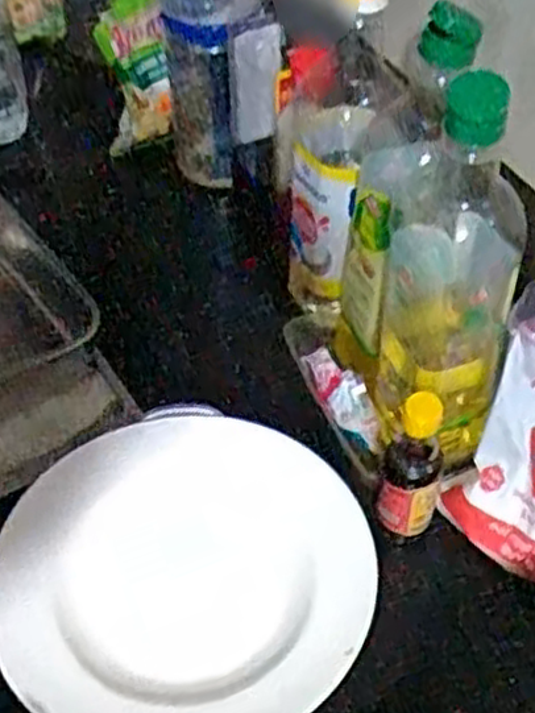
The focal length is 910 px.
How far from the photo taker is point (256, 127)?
84.3 centimetres

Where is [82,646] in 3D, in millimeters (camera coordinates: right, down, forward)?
(-102, 160, 492)

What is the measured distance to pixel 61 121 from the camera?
0.965 m

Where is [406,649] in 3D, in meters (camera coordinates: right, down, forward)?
(0.098, 0.207, 0.625)

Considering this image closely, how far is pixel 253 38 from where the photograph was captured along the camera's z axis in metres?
0.772

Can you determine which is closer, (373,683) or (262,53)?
(373,683)

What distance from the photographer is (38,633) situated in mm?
489

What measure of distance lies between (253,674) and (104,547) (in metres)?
0.121

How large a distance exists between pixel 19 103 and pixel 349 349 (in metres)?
0.440

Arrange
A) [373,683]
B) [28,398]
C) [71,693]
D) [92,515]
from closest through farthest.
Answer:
[71,693], [92,515], [373,683], [28,398]

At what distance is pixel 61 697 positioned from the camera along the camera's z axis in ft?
1.523

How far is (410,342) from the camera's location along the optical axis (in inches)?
25.41

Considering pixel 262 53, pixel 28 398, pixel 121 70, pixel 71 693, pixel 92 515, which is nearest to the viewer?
pixel 71 693

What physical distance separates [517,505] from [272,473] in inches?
7.09

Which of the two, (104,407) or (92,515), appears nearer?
(92,515)

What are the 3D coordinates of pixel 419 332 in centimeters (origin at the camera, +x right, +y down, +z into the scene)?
(10.8, -1.6, 64.1)

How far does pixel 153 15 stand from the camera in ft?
2.706

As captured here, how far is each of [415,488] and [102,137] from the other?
1.800 feet

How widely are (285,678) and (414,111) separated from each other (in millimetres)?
361

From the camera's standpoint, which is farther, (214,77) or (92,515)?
(214,77)

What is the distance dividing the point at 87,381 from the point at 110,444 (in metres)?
0.133

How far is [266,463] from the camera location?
56.9cm

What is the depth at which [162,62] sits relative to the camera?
34.17 inches
